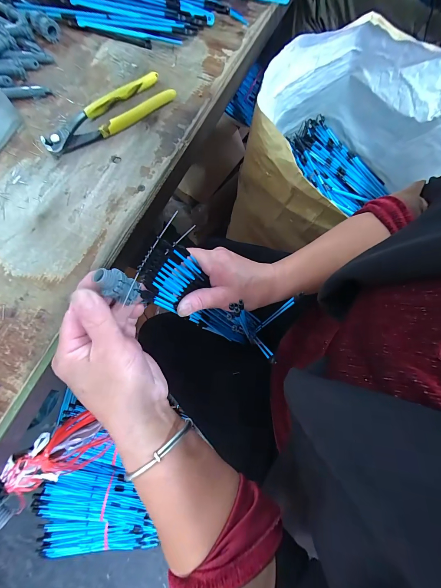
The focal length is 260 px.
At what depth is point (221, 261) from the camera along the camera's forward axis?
25.5 cm

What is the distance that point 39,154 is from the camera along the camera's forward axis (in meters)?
0.31

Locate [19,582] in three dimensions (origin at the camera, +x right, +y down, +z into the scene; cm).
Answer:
(-64.3, 92.2, 83.5)

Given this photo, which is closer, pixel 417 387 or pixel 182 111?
pixel 417 387

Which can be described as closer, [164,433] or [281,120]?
[164,433]

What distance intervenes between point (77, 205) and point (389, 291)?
0.32 m

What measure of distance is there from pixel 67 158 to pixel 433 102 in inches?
24.88

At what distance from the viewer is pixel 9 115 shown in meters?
0.31

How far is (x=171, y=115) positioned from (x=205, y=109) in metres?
0.04

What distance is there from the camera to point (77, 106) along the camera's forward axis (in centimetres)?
32.9

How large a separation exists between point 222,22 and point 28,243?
40.2 centimetres

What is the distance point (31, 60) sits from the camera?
344 millimetres

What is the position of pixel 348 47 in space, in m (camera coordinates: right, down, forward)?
(0.233, -0.449, 0.477)

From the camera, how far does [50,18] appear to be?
0.35 metres

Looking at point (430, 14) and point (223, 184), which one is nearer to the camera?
point (430, 14)

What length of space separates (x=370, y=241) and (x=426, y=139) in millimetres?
449

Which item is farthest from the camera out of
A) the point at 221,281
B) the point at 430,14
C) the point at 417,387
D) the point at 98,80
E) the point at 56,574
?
the point at 56,574

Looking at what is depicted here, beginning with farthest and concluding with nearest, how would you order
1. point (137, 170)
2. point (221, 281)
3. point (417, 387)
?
point (137, 170)
point (221, 281)
point (417, 387)

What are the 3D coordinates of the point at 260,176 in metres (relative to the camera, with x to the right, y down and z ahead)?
(0.071, -0.212, 0.469)

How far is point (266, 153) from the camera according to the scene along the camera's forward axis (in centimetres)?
41.2

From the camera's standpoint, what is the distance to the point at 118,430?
7.17 inches

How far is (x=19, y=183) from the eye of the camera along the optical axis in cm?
30.2
